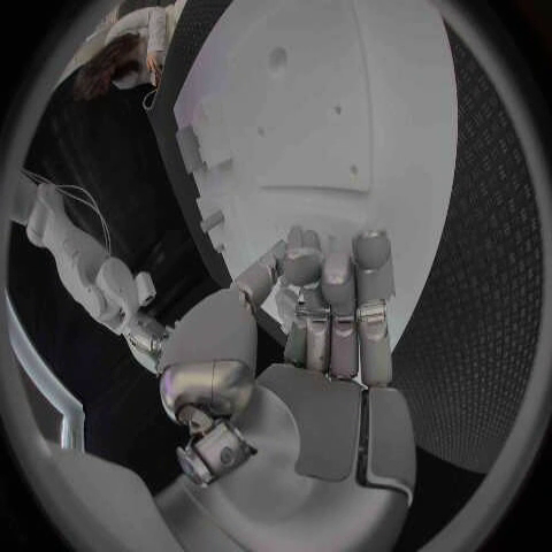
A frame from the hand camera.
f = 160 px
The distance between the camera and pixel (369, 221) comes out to 96 mm.
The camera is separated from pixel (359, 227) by 98 mm.
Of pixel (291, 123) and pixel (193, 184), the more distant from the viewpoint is pixel (193, 184).
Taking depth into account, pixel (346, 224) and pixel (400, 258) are 44 mm apart.
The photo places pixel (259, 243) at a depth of 216 mm.
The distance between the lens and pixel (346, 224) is 105 mm.
